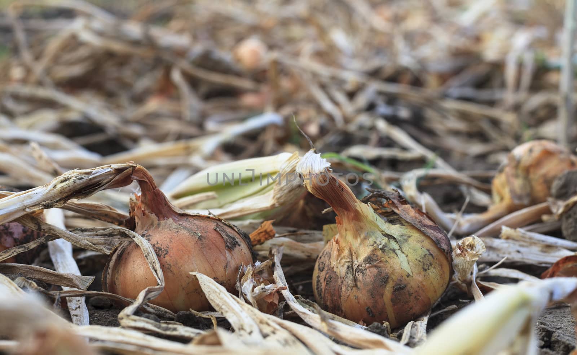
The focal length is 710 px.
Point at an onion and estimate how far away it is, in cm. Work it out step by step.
Position in the image: (376, 254)
Opposite edges: (300, 161), (423, 311)
Apparent size = √((423 − 300)² + (311 − 161)²) = 194 px
Actual size ≈ 10.0 cm
Depth = focal length × actual size / apparent size = 710 × 10.0 / 194 = 36.6 cm
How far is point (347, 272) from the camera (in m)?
0.364
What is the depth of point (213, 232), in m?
0.377
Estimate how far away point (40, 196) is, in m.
0.354
